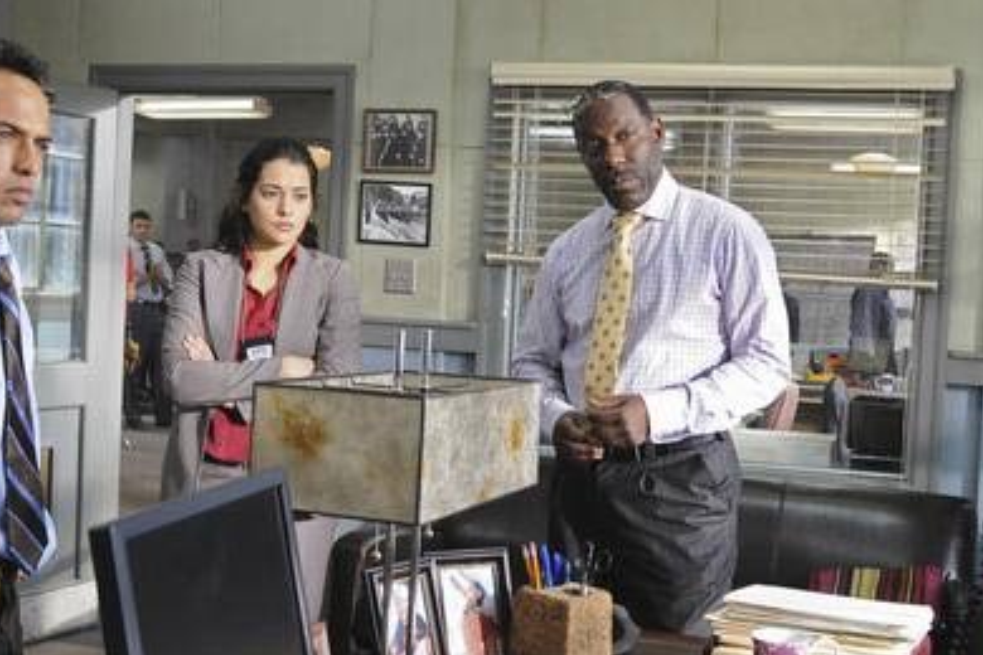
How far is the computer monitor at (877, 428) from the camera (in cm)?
505.1
